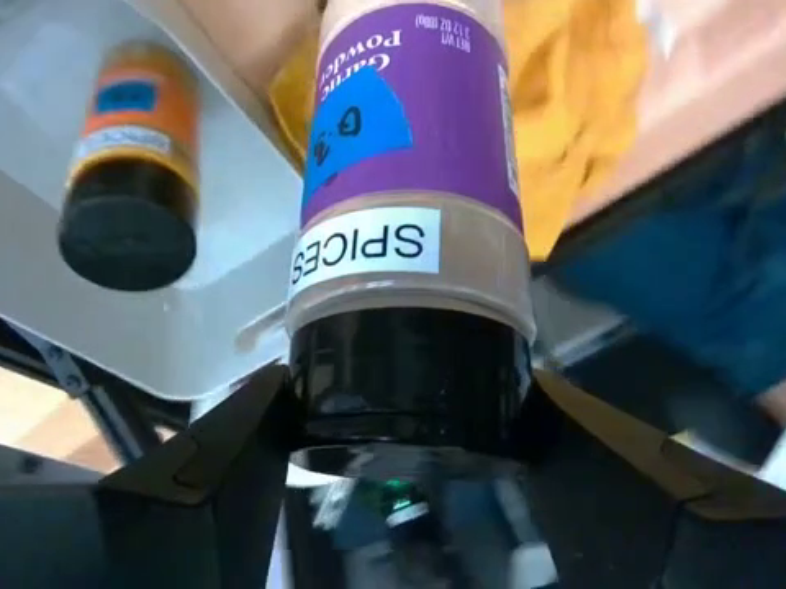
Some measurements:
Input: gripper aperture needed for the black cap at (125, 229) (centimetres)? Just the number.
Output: 4.2
